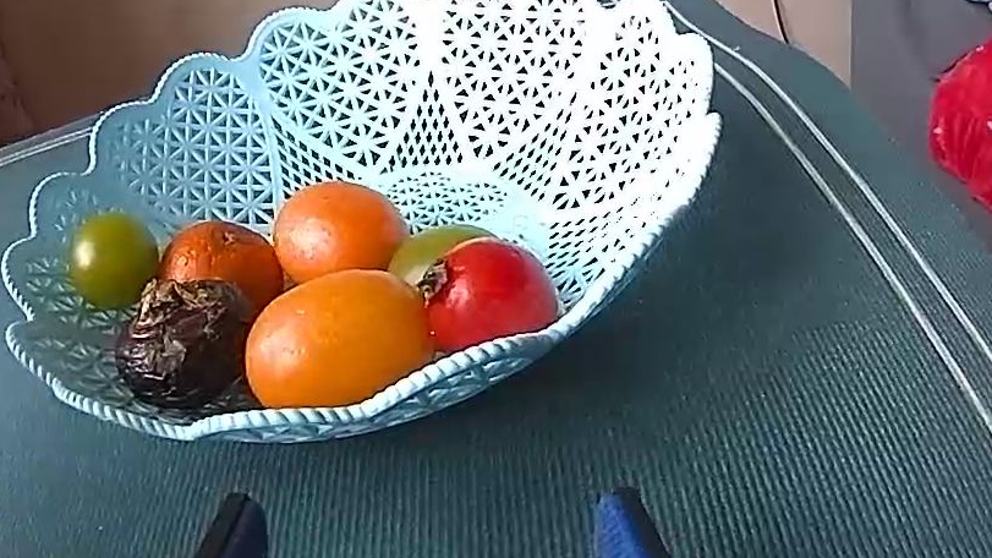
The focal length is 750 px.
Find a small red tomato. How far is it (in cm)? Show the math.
Location: (488, 288)
Opposite edges: (427, 305), (547, 273)
Apparent size = sqrt((547 - 427)^2 + (305 - 273)^2) = 124 px
Actual size ≈ 2.7 cm
Distance from the camera = focal length * actual size / apparent size = 750 * 2.7 / 124 = 16.3 cm
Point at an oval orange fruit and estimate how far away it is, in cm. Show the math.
Location: (339, 338)
Opposite edges: (246, 365), (424, 314)
Apparent size = sqrt((424 - 246)^2 + (365 - 314)^2) = 185 px
Actual size ≈ 4.2 cm
Distance from the camera = focal length * actual size / apparent size = 750 * 4.2 / 185 = 17.0 cm
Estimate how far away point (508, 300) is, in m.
0.160
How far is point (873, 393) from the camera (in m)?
0.169
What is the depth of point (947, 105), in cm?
111.7
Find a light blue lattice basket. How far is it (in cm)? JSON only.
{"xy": [536, 111], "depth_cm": 26.2}
